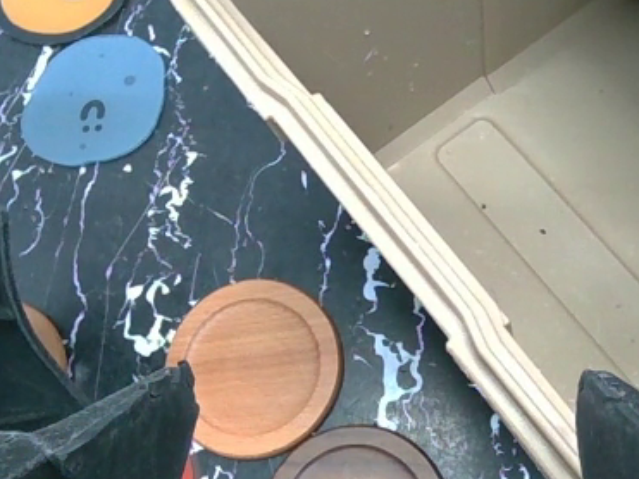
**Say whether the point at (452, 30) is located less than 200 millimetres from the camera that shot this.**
Nope

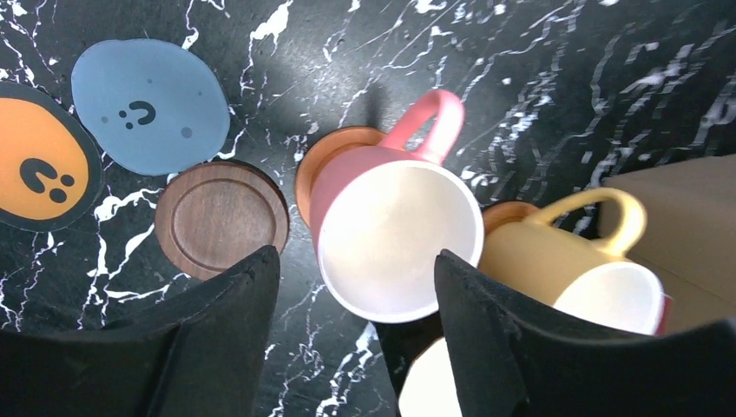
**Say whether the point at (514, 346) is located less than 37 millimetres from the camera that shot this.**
Nope

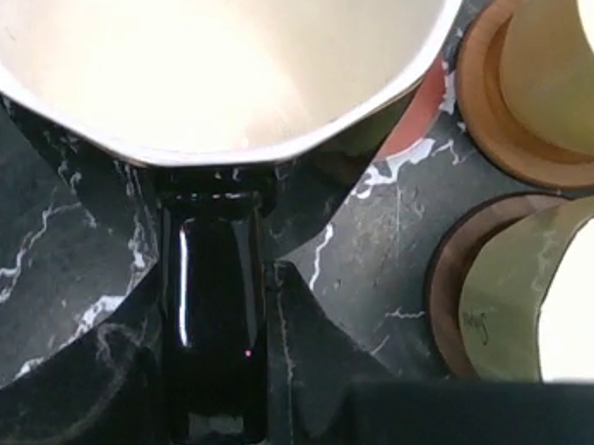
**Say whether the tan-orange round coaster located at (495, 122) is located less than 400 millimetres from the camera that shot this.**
Yep

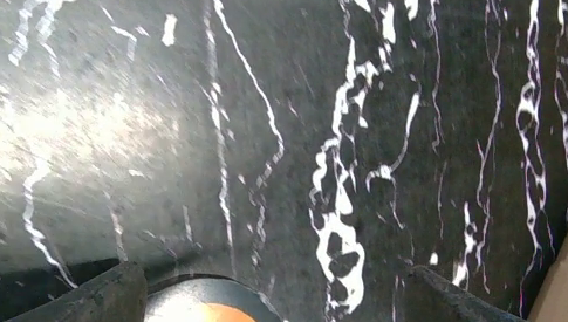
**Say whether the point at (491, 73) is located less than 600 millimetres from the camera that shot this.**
Yep

